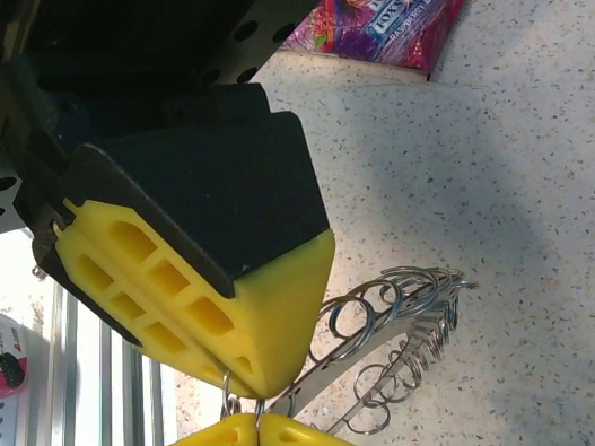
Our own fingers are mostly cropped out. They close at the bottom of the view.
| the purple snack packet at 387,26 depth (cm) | 31.2 |
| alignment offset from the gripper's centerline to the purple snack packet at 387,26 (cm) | 9.3 to the right and 9.2 up |
